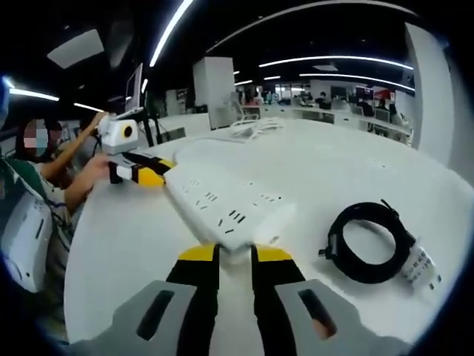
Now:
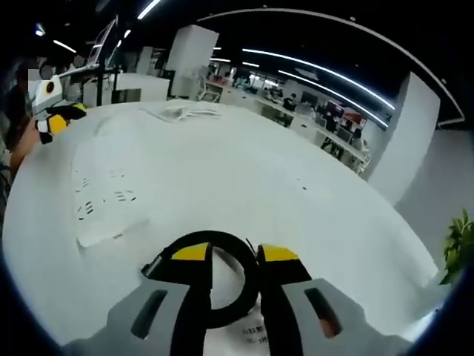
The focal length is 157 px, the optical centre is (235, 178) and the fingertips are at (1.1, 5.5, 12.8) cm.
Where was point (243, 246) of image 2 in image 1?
[385, 210]
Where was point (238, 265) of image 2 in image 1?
[382, 231]
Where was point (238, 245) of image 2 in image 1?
[381, 211]
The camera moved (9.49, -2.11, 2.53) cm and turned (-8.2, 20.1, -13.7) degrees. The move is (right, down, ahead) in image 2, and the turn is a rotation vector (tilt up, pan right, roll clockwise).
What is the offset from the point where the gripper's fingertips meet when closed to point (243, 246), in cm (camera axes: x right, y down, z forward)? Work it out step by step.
In image 1: (385, 210)
Lens distortion: too large to triangulate
Depth by eye ~ 14.4 cm
Right of the camera ~ 0.8 cm
Down from the camera ~ 6.8 cm
Offset = (right, down, depth) - fingertips = (0.8, 6.8, 14.4) - (1.1, 5.5, 12.8) = (-0.3, 1.3, 1.6) cm
Between the fingers? no
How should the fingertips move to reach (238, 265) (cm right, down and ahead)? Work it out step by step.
In image 1: (382, 231)
Lens distortion: too large to triangulate
Depth by eye ~ 14.9 cm
Right of the camera ~ 0.3 cm
Down from the camera ~ 9.4 cm
Offset = (right, down, depth) - fingertips = (0.3, 9.4, 14.9) - (1.1, 5.5, 12.8) = (-0.8, 3.9, 2.1) cm
Between the fingers? no
